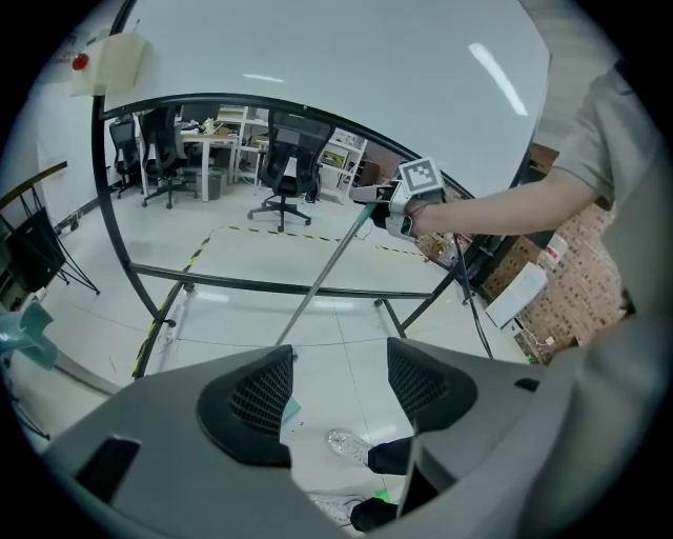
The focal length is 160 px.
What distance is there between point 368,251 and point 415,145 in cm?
143.3

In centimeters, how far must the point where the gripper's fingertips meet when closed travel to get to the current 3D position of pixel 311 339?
71.5

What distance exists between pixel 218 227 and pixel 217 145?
1.77 metres

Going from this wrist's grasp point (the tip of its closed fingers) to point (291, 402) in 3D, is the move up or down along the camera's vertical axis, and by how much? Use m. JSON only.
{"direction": "down", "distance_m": 0.483}

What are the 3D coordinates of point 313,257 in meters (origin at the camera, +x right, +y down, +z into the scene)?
(-0.199, -0.069, 1.275)

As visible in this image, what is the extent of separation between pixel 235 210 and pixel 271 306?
1.30 metres

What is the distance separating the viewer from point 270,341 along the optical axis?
0.66 m

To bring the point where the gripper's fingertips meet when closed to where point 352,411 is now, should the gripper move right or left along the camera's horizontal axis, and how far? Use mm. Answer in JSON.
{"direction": "right", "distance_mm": 52}

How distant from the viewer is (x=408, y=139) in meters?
0.26

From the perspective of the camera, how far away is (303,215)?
1631 millimetres

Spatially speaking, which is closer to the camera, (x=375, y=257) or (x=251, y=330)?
(x=251, y=330)

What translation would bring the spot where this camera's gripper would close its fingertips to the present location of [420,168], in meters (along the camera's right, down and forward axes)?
(0.138, -0.227, 0.129)

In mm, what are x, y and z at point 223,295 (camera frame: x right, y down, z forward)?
(-629, 162, 747)

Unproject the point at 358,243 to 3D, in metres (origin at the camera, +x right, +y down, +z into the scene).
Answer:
(0.219, -0.247, 1.743)

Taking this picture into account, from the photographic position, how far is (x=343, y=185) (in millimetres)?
3288

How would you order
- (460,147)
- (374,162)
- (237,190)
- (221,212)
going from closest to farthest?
1. (460,147)
2. (221,212)
3. (237,190)
4. (374,162)

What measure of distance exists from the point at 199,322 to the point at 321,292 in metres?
0.65

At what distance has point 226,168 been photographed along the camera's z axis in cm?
187.5

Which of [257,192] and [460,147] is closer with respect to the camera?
[460,147]

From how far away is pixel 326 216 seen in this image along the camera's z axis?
6.841ft

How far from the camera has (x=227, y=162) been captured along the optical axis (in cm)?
196.1

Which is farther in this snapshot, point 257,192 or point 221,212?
point 257,192

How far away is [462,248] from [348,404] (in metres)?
2.34

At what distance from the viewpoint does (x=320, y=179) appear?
90.39 inches

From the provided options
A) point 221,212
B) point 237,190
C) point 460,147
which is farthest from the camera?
point 237,190

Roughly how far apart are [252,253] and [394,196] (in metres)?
1.09

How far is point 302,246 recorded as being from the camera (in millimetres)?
1338
